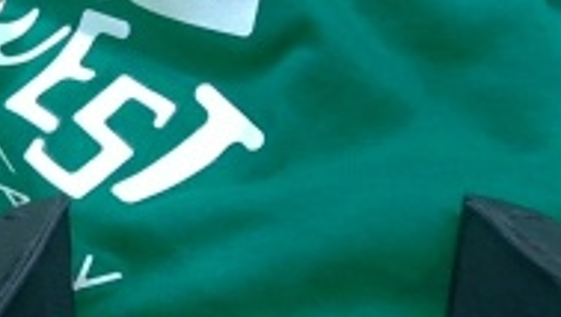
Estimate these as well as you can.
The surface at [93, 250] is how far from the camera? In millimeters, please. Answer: ~94 millimeters
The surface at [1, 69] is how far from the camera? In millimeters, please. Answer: ~116 millimeters
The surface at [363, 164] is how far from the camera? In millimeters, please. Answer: ~107 millimeters
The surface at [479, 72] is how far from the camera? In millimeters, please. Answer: ~120 millimeters
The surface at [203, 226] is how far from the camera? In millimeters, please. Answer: ~97 millimeters
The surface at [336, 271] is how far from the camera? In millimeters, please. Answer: ~96 millimeters
